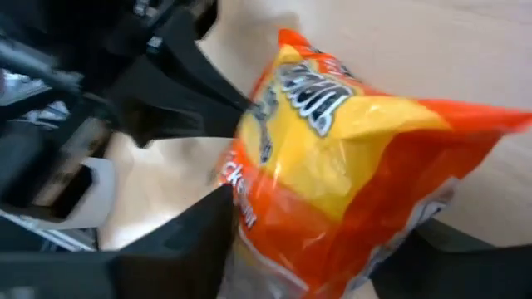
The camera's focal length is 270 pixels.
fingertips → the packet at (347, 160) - 5cm
